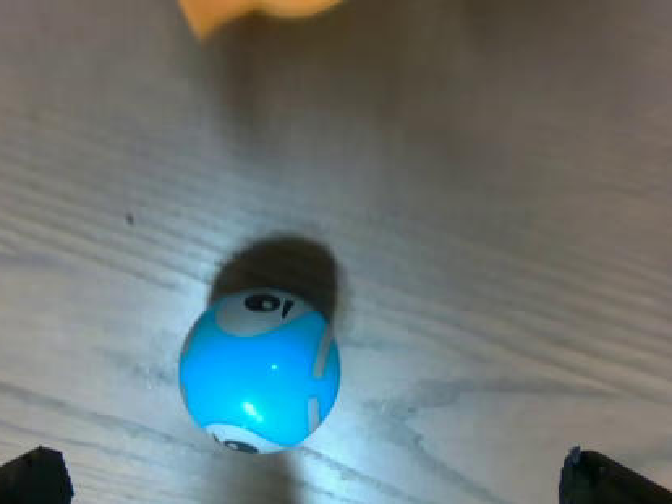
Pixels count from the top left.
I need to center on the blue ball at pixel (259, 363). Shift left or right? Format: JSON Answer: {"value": "left"}
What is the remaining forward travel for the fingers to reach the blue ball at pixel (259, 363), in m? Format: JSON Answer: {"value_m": 0.072}
